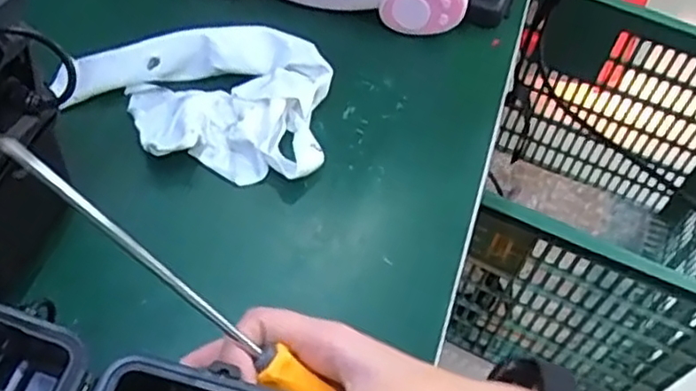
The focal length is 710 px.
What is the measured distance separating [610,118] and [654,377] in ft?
1.426

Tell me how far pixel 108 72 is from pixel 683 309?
71.9cm

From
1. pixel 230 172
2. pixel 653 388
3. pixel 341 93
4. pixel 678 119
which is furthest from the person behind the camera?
pixel 678 119

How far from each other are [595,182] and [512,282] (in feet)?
1.317

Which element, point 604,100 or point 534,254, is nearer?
point 534,254

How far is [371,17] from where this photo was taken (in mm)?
551

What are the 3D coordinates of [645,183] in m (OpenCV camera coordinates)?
(0.523, -0.022, 1.255)

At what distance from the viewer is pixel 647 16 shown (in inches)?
41.34

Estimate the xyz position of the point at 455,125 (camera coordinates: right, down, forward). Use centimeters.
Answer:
(7.8, -5.1, 51.6)

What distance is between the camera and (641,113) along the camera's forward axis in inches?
45.64

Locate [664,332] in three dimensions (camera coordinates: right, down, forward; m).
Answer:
(0.406, 0.175, 0.915)

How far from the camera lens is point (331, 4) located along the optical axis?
1.816 feet

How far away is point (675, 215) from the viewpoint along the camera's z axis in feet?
4.123

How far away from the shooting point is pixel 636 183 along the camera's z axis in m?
1.264

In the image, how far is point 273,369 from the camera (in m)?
0.318

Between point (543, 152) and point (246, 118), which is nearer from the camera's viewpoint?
point (246, 118)

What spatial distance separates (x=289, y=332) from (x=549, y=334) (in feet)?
2.585

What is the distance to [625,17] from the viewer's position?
1056 millimetres

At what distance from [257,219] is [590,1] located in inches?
30.97

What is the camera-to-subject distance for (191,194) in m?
0.461

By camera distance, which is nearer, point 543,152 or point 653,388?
point 653,388

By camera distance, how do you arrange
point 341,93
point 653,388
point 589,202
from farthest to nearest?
point 589,202, point 653,388, point 341,93

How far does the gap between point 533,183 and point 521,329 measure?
0.354 meters
